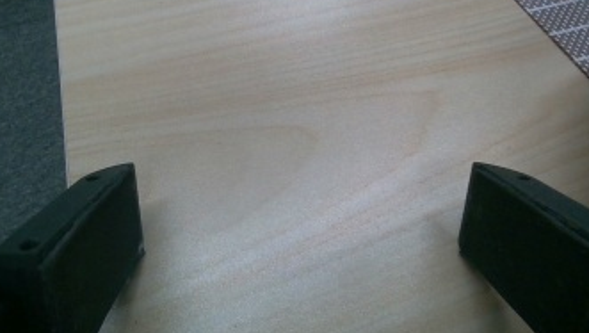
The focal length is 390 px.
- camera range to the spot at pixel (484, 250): 9 centimeters
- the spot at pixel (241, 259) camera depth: 10 centimeters
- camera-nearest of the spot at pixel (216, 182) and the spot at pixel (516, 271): the spot at pixel (516, 271)
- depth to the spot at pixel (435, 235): 11 centimeters
